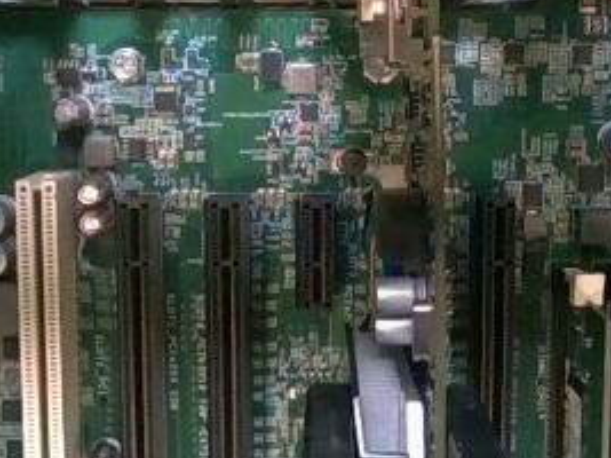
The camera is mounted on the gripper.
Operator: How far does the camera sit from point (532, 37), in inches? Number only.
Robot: 8.0
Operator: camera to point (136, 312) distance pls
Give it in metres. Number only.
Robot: 0.212
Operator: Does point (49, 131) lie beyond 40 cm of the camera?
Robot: no
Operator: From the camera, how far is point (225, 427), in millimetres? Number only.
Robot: 218
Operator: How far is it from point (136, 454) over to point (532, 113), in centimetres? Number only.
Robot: 12.2
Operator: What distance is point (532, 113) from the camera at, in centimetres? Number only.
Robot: 20.6
